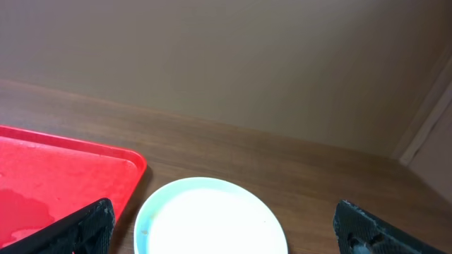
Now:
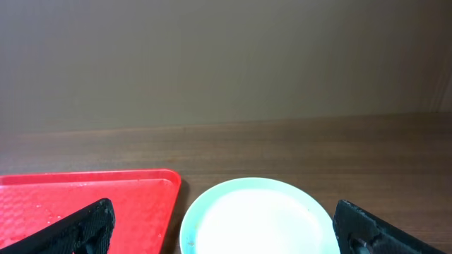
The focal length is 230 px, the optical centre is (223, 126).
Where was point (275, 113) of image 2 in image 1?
[251, 122]
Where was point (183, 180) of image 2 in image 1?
[148, 166]
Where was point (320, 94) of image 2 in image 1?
[296, 115]
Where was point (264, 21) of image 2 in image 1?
[265, 33]
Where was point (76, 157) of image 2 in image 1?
[33, 114]
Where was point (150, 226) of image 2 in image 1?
hidden
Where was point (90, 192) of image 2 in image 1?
[43, 156]
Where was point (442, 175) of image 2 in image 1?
[381, 214]
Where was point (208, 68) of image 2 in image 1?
[199, 62]
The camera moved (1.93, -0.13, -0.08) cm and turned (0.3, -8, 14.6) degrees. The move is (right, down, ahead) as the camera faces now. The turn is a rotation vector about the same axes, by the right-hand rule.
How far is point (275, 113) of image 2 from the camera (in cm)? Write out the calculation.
Same point in image 1: (251, 122)
Lens distortion: small
With the camera's turn undone = (251, 122) rotated by (-0.3, 8, -14.6) degrees = (282, 112)
Shift in x = 282 − 275 = 7 px, too small to triangulate
Estimated depth ≈ 59.4 cm
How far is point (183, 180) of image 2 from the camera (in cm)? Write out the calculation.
Same point in image 1: (148, 166)
Lens distortion: small
With the camera's turn undone = (148, 166) rotated by (-0.3, 8, -14.6) degrees = (194, 179)
Shift in x = 194 − 183 = 11 px
Pixels from centre = 194 − 223 = -29 px
Depth = (focal length × move right − pixels from centre × move ahead) / shift = (230 × 1.93 − (-29) × (-0.08)) / 11 = (443.9 − 2.32) / 11 = 441.58 / 11 = 40.1 cm
